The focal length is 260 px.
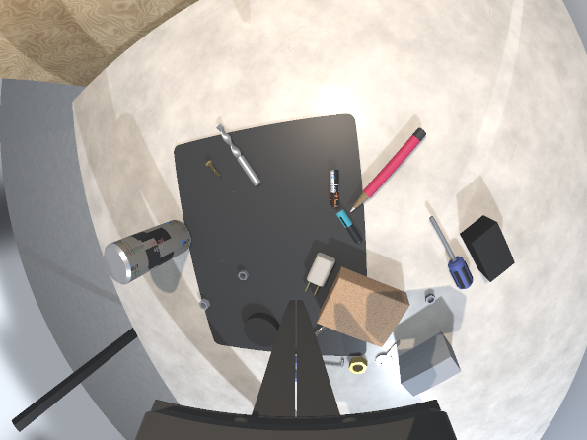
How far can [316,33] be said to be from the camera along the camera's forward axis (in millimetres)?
271

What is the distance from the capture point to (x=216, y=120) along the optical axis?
1.078ft

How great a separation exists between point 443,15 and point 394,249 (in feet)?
1.049

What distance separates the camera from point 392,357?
0.344 meters

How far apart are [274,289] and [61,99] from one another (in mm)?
2448

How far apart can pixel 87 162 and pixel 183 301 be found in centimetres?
35.5

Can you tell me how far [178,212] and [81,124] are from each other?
338mm

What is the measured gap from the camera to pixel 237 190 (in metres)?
0.341

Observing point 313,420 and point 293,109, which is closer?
point 313,420

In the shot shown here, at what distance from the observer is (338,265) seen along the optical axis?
329 millimetres

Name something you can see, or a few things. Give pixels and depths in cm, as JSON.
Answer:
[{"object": "screwdriver", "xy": [455, 262], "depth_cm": 27.5}, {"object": "nut", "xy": [241, 276], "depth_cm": 36.5}, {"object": "battery", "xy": [349, 226], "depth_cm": 30.4}, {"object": "plug", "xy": [321, 269], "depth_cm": 31.9}, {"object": "marker", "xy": [391, 167], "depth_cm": 27.5}, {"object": "box", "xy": [363, 308], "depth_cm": 29.7}]

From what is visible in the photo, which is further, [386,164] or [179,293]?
[179,293]

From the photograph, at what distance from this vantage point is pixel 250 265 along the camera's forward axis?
36.1 centimetres

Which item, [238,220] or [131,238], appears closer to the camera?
[131,238]

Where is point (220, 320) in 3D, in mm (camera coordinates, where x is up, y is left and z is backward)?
(-167, 121, -400)

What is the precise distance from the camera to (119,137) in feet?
1.242

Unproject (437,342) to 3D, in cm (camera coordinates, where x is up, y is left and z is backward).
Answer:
(-17.5, -20.4, -30.2)

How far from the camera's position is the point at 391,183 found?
0.963 feet
